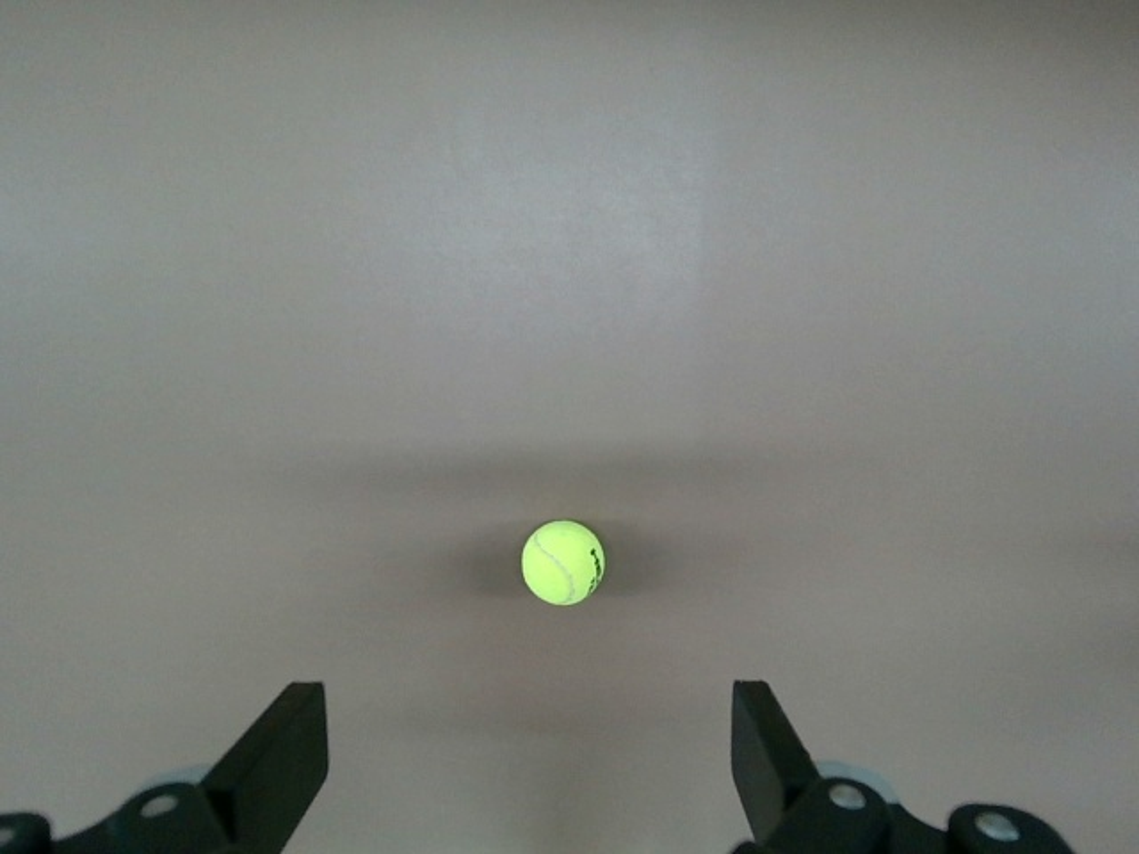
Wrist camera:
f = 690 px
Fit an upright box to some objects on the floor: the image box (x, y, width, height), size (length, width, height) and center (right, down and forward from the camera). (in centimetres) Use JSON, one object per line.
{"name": "yellow tennis ball", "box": [521, 520, 84, 85], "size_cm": [6.2, 5.0, 6.6], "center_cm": [-0.5, 10.2, 54.1]}

